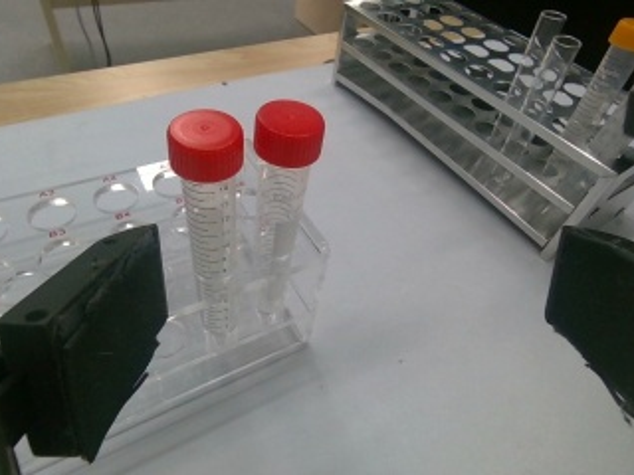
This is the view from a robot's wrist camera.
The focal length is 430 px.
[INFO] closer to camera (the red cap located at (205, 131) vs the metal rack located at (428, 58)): red cap
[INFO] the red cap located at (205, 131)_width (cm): 2
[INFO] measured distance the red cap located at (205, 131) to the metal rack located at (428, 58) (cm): 24
